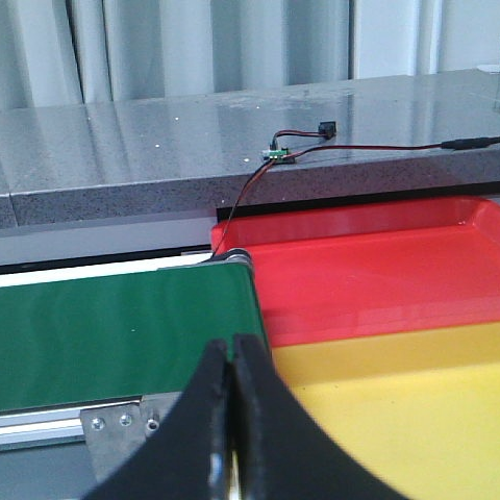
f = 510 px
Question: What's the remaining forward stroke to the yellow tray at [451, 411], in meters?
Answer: 0.188

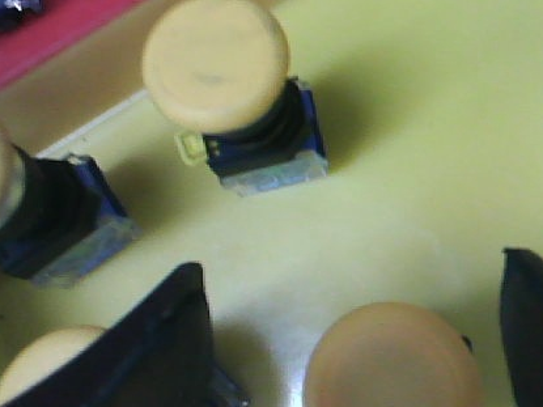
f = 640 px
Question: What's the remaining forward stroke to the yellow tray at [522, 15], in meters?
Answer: 0.146

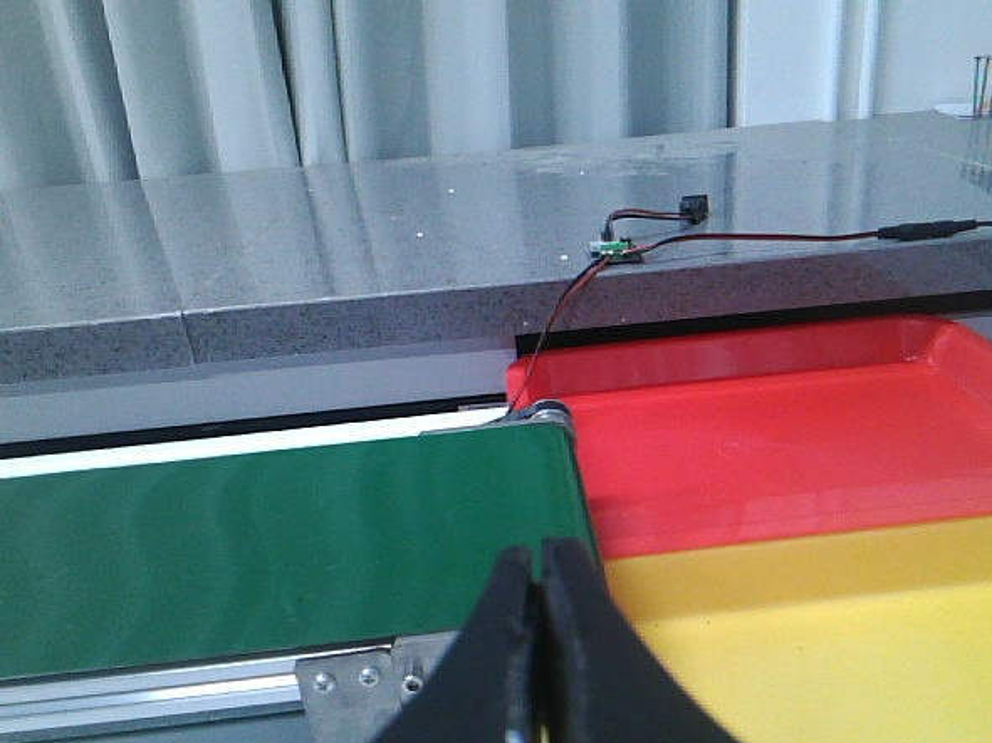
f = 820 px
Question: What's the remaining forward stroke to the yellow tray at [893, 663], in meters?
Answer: 0.188

